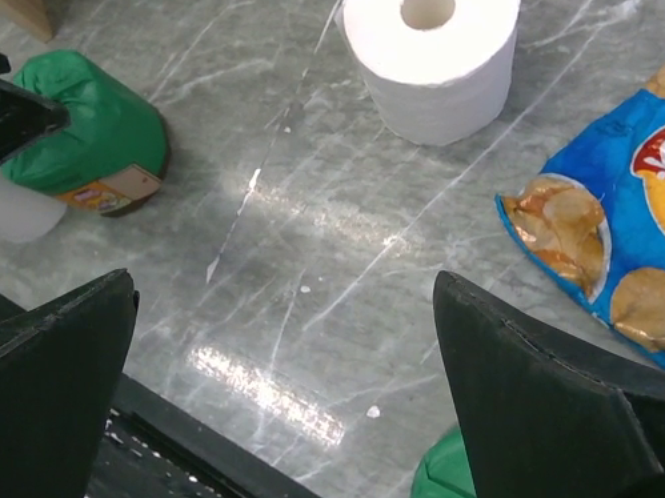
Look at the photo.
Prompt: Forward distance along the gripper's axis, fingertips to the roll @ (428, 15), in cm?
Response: 25.1 centimeters.

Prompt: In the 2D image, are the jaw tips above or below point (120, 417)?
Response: Above.

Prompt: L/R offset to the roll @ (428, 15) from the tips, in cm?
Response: Right by 8.9 centimeters.

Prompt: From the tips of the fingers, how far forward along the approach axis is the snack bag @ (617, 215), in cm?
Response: 13.8 centimeters.

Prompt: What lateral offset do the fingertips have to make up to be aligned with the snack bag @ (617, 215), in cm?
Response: Right by 20.9 centimeters.

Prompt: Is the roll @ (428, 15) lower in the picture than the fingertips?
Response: No.

